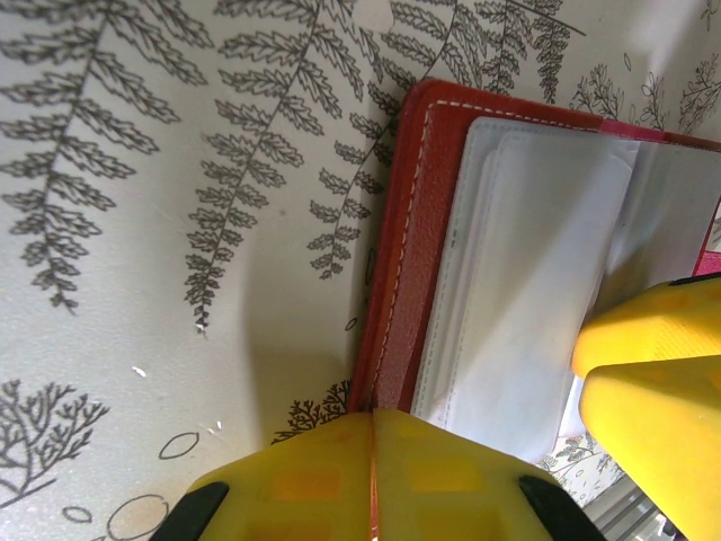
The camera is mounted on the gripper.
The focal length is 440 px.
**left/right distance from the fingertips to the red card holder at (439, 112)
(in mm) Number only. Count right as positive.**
11

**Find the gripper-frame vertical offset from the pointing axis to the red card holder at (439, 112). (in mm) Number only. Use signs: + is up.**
64

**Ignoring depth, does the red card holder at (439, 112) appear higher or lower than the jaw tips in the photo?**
higher

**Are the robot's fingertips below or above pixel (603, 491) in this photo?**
above

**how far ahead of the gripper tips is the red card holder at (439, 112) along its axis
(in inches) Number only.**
0.4

